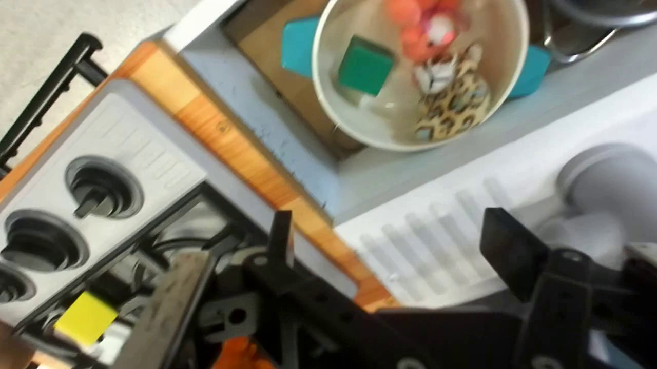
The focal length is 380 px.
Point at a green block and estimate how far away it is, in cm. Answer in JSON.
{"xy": [366, 65], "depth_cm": 25.7}
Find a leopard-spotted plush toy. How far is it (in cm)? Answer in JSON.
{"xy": [457, 104], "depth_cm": 24.3}
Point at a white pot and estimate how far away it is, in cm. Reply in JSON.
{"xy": [398, 120], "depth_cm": 26.9}
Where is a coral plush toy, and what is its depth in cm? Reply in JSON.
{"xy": [417, 31], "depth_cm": 24.4}
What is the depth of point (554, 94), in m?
0.226
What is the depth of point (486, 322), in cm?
8.9
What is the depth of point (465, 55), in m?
0.249
